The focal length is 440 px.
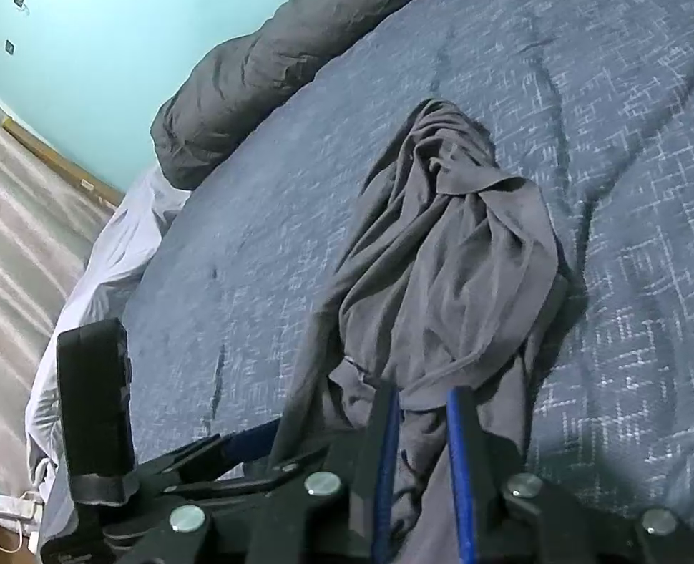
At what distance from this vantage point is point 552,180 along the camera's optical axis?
20.6 cm

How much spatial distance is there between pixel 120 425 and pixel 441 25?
1.976 ft

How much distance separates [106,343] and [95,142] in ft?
6.51

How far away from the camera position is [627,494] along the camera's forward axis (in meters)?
0.11

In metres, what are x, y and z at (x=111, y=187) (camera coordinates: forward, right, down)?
(1.929, -1.179, -0.456)

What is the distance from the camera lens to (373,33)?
0.76 m

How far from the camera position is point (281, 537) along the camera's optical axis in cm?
6.5

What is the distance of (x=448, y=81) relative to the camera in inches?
15.29

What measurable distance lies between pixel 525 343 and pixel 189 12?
4.777 feet

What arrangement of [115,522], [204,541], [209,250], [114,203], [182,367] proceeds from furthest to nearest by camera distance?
[114,203] > [209,250] > [182,367] > [115,522] > [204,541]

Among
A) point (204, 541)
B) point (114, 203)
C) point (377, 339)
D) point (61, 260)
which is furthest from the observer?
point (114, 203)

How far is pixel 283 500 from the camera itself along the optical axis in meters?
0.07

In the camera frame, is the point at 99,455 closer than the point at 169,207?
Yes

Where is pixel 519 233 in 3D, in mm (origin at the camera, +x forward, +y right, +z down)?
(190, 78, -22)

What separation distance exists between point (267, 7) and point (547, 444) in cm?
133.5

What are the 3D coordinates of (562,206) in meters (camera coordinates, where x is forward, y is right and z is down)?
(0.192, 0.102, -0.037)

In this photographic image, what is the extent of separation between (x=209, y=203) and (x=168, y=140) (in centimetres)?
35.5

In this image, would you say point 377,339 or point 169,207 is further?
point 169,207

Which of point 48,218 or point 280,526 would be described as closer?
point 280,526

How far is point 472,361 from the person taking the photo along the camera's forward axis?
0.541 feet

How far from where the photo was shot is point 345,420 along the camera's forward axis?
22.6cm

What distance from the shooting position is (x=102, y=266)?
128.8cm

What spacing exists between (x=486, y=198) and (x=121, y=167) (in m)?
2.01
